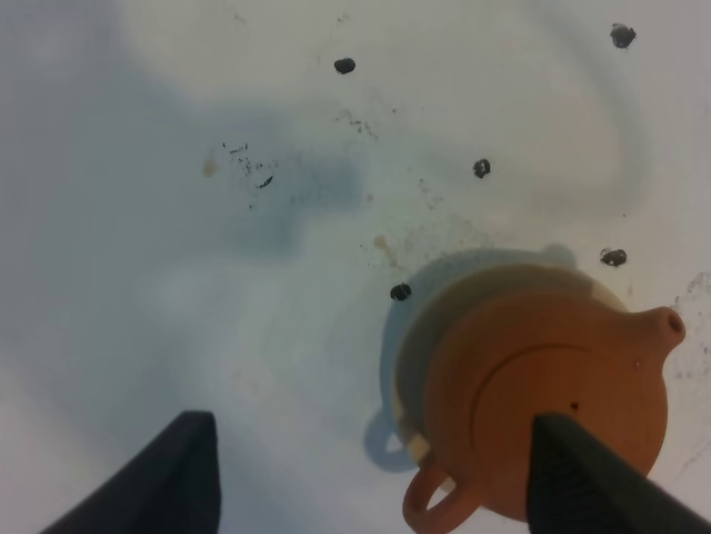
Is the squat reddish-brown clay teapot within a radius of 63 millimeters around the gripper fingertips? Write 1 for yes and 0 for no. 0
